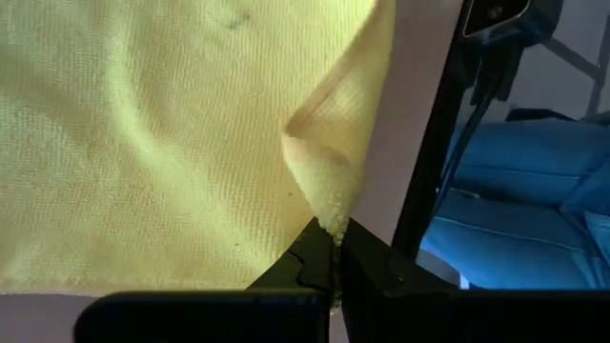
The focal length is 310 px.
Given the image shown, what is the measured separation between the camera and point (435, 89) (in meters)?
0.21

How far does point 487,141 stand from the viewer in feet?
2.00

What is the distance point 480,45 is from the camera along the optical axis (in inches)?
7.78

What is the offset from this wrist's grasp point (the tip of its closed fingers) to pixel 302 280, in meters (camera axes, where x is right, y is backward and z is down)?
(-0.011, 0.049, 0.002)

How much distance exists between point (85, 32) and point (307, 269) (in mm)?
164

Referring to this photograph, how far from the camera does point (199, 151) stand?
0.16m

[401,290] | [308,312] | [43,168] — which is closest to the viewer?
[308,312]

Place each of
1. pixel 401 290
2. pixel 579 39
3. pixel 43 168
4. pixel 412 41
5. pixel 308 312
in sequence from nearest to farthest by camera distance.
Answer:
pixel 308 312 → pixel 401 290 → pixel 43 168 → pixel 412 41 → pixel 579 39

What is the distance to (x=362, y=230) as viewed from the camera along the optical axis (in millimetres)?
89

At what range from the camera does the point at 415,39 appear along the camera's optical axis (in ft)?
0.69

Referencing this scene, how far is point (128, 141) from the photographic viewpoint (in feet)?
0.50

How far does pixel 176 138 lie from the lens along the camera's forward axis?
0.16 metres

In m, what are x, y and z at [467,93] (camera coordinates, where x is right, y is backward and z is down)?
(0.113, -0.216, -0.057)

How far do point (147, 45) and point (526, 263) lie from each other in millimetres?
568

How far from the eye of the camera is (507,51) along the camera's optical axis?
0.19 meters

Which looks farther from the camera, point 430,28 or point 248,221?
point 430,28

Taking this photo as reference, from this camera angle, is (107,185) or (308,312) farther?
(107,185)

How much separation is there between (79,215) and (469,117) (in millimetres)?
233

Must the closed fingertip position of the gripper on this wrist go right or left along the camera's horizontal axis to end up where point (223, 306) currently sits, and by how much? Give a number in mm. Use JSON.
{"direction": "left", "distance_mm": 20}

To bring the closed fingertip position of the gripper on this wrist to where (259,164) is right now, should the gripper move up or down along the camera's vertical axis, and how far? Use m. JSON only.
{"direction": "up", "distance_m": 0.024}

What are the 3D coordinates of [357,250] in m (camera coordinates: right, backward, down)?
(0.012, -0.076, 0.019)

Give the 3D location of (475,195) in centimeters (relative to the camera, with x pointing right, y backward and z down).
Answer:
(33.7, -61.7, 4.3)

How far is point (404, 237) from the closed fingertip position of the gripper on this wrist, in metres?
0.11

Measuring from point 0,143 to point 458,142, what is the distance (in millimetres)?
257

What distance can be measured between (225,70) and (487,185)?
58.9 centimetres

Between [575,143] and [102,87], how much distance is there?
0.69 meters

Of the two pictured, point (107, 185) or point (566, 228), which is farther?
point (566, 228)
